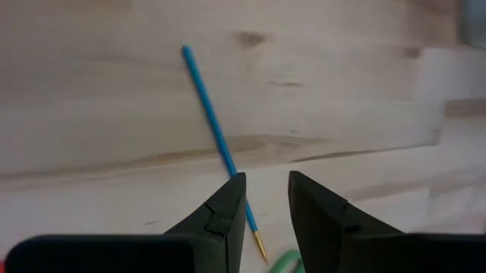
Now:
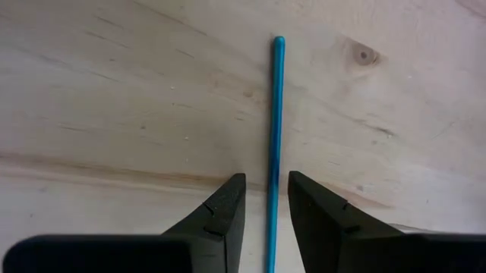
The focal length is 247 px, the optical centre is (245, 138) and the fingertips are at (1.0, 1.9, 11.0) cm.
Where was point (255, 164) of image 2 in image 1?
[204, 133]
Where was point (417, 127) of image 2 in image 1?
[317, 75]
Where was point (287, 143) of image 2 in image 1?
[219, 111]
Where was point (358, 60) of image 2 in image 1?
[249, 42]
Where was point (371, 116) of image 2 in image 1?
[277, 77]
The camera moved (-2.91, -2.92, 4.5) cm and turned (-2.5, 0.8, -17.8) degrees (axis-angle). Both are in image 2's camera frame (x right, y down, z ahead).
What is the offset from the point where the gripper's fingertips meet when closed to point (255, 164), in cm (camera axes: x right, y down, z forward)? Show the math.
Match in image 1: (204, 133)
Lens distortion: small
With the camera's turn undone = (204, 133) rotated by (2.5, -0.8, 17.8) degrees = (206, 109)
Shift in y = 109 - 164 = -55 px
Pixels from centre = 109 - 138 = -29 px
Depth = (focal length * move down - pixels from centre * move ahead) / shift = (247 * (-2.92) - (-29) * 4.5) / (-55) = (-721.24 - (-130.5)) / (-55) = -590.74 / (-55) = 10.7 cm
Right of the camera = (x - centre x) * depth / focal length = (255 - 245) * 10.7 / 247 = 0.4 cm
Down from the camera = (y - centre y) * depth / focal length = (164 - 138) * 10.7 / 247 = 1.1 cm
From the fingertips = (right, down, depth) - fingertips = (0.4, 1.1, 10.7) - (1.0, 1.9, 11.0) = (-0.6, -0.8, -0.3) cm
Between the fingers? yes
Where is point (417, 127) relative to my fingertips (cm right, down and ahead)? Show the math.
Match in image 1: (317, 75)
Lens distortion: small
With the camera's turn undone = (317, 75) rotated by (2.5, -0.8, 17.8) degrees = (332, 89)
Shift in x = 332 - 417 = -85 px
Pixels from centre = 332 - 245 = 87 px
Depth = (focal length * move right - pixels from centre * move ahead) / shift = (247 * (-2.91) - 87 * 4.5) / (-85) = (-718.77 - 391.5) / (-85) = -1110.27 / (-85) = 13.1 cm
Right of the camera = (x - centre x) * depth / focal length = (417 - 245) * 13.1 / 247 = 9.1 cm
Down from the camera = (y - centre y) * depth / focal length = (127 - 138) * 13.1 / 247 = -0.6 cm
From the fingertips = (right, down, depth) - fingertips = (9.1, -0.6, 13.1) - (1.0, 1.9, 11.0) = (8.1, -2.5, 2.1) cm
Between the fingers? no
